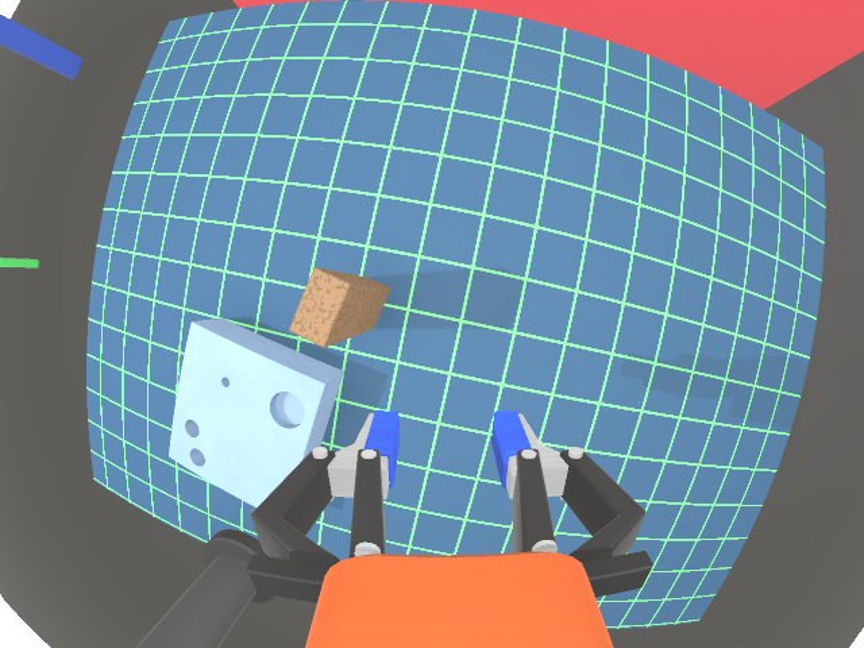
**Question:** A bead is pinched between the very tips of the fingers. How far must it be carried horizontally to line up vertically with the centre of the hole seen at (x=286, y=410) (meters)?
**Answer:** Approx. 0.123 m.

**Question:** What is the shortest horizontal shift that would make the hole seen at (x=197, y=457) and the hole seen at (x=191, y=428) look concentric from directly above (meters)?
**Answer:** Approx. 0.026 m.

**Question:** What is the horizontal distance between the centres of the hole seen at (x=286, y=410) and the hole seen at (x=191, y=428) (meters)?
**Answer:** Approx. 0.096 m.

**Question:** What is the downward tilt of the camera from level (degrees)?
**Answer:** Approx. 84°.

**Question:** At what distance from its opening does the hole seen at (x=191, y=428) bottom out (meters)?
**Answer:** Approx. 0.015 m.

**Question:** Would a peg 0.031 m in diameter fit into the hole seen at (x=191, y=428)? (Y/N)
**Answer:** N.

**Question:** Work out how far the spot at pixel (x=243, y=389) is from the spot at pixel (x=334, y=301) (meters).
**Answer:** Approx. 0.137 m.

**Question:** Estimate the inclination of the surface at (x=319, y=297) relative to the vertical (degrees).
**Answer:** Approx. 90°.

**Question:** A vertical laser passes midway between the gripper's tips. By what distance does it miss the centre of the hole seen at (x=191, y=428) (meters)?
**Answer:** Approx. 0.219 m.

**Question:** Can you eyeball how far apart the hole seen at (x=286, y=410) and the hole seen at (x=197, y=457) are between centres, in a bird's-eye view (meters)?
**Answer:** Approx. 0.105 m.

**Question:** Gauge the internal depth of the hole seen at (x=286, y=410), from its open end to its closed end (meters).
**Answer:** Approx. 0.010 m.

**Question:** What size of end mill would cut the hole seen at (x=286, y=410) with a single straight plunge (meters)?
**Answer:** Approx. 0.028 m.

